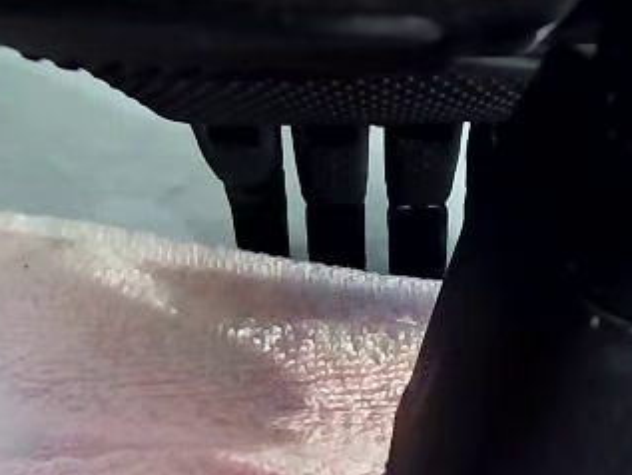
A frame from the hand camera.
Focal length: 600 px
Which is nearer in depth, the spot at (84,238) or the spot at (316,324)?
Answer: The spot at (316,324)
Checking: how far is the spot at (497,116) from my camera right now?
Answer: ~7.0 centimetres
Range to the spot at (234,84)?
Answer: ~7.2 centimetres
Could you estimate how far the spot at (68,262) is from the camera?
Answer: ~13.8 centimetres
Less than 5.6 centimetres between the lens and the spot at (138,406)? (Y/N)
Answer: N
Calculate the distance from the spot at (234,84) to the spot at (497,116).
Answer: ~3.0 centimetres
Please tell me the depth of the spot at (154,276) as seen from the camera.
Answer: ~13.2 centimetres
